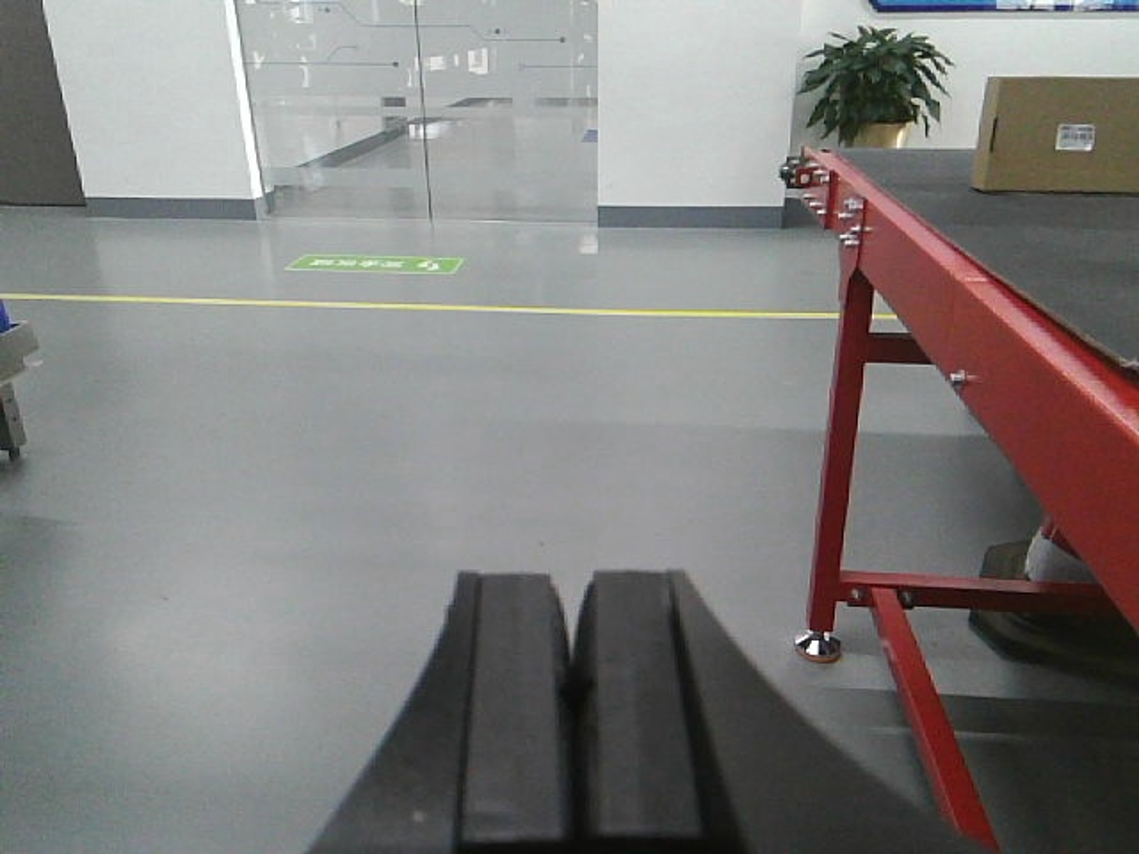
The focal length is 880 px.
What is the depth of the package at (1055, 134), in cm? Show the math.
Actual span ≈ 15.6 cm
Edges: (1055, 77), (1055, 191)
Span in pixels = 191 - 77 = 114 px
Distance = focal length · actual span / span in pixels = 880 · 15.6 / 114 = 120.4 cm
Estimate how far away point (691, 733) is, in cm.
9.0
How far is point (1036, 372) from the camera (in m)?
0.68
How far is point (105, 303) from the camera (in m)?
3.44
